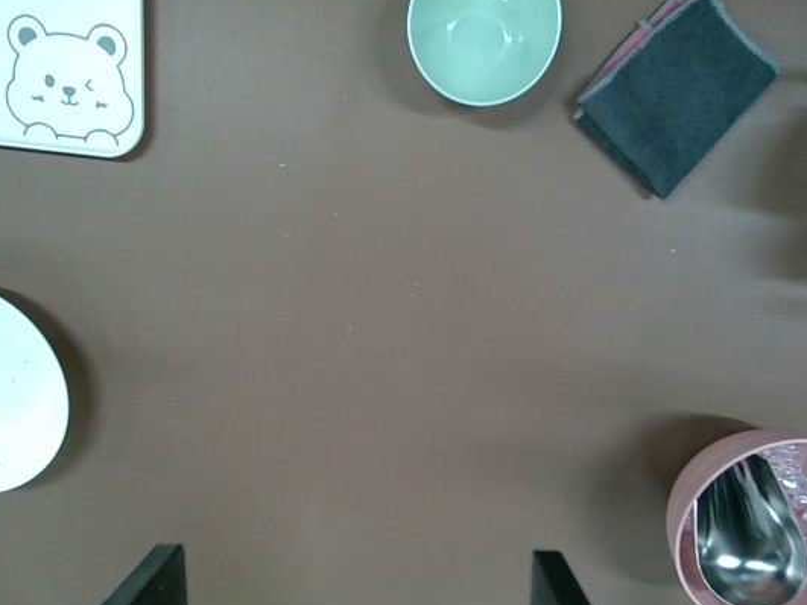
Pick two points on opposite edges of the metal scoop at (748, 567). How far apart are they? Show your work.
Real size ≈ 9.6 cm
Edges: (710, 587), (804, 540)
Apparent size = sqrt((804 - 710)^2 + (587 - 540)^2) = 105 px
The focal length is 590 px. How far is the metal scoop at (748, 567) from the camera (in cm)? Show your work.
Distance = focal length * real size / apparent size = 590 * 9.6 / 105 = 53.9 cm
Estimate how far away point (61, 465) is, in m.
0.623
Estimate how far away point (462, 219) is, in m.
0.545
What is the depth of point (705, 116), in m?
0.504
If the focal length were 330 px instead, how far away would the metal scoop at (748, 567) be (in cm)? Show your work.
Distance = focal length * real size / apparent size = 330 * 9.6 / 105 = 30.2 cm
